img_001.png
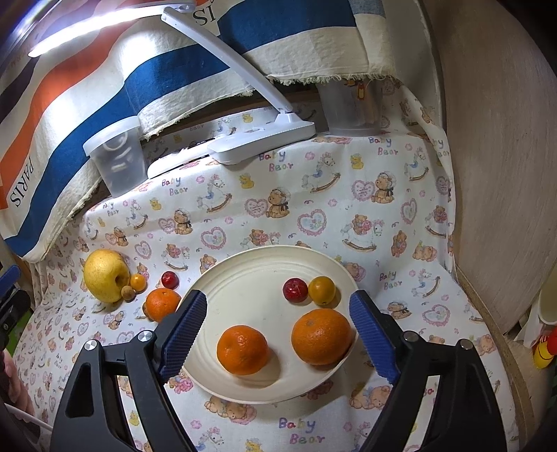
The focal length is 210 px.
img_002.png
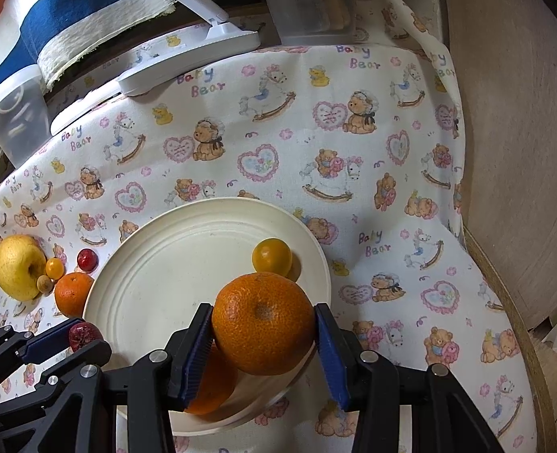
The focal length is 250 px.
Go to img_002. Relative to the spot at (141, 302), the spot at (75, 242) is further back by 5.1 centimetres.
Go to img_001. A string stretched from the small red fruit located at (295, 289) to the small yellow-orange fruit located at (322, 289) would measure 2.9 centimetres.
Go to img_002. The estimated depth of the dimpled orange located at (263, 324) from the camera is 9.4 centimetres.
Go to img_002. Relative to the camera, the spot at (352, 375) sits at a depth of 6.7 centimetres.
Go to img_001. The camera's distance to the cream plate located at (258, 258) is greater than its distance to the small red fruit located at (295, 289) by 6.1 centimetres.
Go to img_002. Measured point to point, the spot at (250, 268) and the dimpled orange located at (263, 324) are 9.4 centimetres apart.
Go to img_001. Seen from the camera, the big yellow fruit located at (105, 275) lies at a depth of 23.9 centimetres.
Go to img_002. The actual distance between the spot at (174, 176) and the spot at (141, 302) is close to 11.7 centimetres.
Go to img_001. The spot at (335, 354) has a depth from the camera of 13.9 centimetres.
